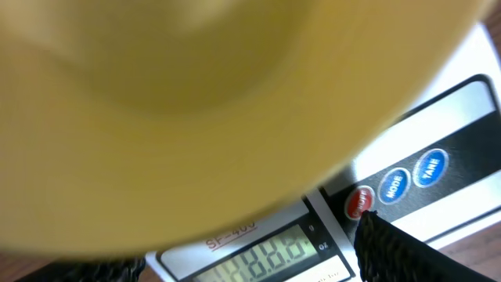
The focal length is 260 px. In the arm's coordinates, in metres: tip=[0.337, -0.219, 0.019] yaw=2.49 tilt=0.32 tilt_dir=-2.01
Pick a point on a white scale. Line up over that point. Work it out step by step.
White scale: at (291, 247)
Spot straight below the gripper: (251, 223)
Offset right in the picture ≈ 0.016 m
Offset up in the picture ≈ -0.011 m
Picture right, in the arm's axes = (cos(yaw), sin(yaw)) = (cos(2.49), sin(2.49)) = (-0.795, 0.606)
Picture up, in the arm's axes = (-sin(yaw), cos(yaw)) = (-0.606, -0.795)
Move = offset right × picture right + offset up × picture up = 0.016 × (-0.795, 0.606) + (-0.011) × (-0.606, -0.795) = (-0.006, 0.018) m
Goal = tip + move = (0.337, -0.219) + (-0.006, 0.018) = (0.331, -0.201) m
Distance to move = √((-0.006)² + 0.018²) = 0.019 m
Lined up before moving (within 0.02 m)? 0.019 < 0.02, so yes
